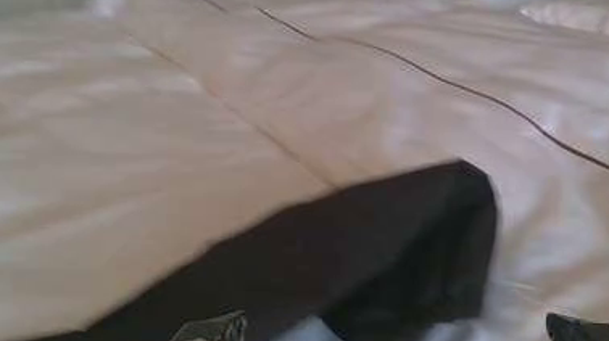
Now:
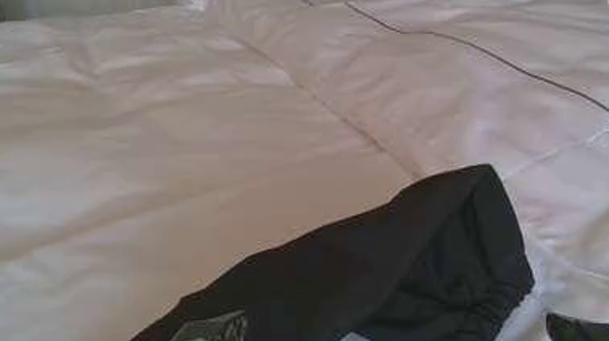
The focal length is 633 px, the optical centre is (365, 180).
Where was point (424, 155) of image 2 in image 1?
[341, 164]
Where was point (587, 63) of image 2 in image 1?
[502, 71]
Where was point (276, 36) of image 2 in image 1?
[187, 42]
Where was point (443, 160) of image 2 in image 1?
[361, 168]
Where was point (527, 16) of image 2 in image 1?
[443, 25]
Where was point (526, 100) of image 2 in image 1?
[443, 107]
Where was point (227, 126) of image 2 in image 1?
[133, 136]
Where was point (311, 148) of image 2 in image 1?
[224, 158]
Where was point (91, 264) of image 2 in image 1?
out of view
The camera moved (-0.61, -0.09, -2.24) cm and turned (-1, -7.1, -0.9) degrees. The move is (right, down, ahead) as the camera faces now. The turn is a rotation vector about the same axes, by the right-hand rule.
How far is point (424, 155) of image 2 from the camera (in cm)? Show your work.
Match in image 1: (341, 164)
Lens distortion: small
Corrected for the turn = (341, 164) rotated by (1, 7.1, 0.9) degrees = (420, 153)
Parallax in x = 420 − 424 = -4 px, too small to triangulate
Estimated depth ≈ 61.0 cm
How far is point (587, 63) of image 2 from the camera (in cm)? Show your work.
Match in image 1: (502, 71)
Lens distortion: small
Corrected for the turn = (502, 71) rotated by (1, 7.1, 0.9) degrees = (589, 58)
Parallax in y = 58 − 63 = -5 px, too small to triangulate
Estimated depth ≈ 72.9 cm
